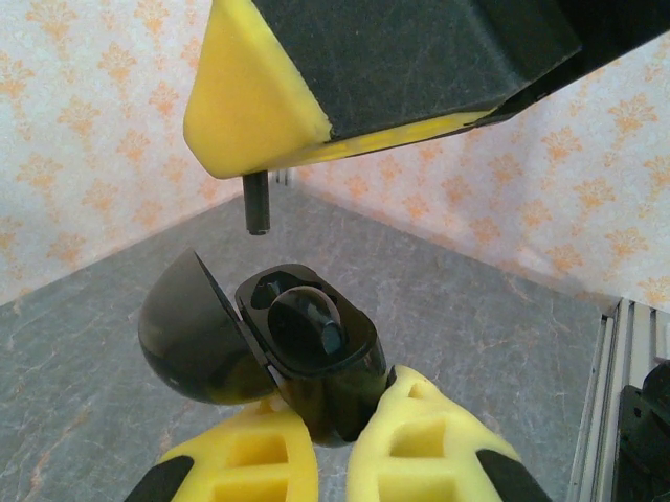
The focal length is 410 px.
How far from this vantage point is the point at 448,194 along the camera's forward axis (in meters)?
0.79

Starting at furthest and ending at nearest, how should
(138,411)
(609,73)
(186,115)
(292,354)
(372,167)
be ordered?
(372,167) > (609,73) > (138,411) > (186,115) > (292,354)

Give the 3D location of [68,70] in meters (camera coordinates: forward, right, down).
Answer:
(0.550, -0.353, -0.245)

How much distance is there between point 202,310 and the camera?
0.218ft

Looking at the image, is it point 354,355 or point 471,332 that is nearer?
point 354,355

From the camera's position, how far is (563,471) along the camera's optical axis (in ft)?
1.41

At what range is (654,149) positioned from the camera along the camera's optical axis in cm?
58.0

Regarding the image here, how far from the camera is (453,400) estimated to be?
0.49 metres

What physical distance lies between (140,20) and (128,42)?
0.127 feet

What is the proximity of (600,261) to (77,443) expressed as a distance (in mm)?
779

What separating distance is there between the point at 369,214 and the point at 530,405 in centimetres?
52.3

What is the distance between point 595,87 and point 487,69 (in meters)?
0.66

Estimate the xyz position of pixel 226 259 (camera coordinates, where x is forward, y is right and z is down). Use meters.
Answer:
(0.693, -0.174, 0.013)

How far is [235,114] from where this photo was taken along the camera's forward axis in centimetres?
8.3

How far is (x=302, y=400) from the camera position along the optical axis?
0.07 m

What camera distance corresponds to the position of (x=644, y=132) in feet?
1.90

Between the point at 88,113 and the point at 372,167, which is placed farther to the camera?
the point at 372,167

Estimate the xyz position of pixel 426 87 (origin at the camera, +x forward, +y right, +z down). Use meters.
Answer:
(0.069, 0.016, -0.028)

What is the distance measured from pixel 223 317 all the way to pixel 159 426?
1.450ft

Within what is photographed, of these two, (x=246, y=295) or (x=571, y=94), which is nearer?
(x=246, y=295)

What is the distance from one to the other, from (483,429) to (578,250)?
0.74 meters

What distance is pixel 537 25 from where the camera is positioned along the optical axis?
70mm

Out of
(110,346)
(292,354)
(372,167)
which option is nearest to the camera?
(292,354)
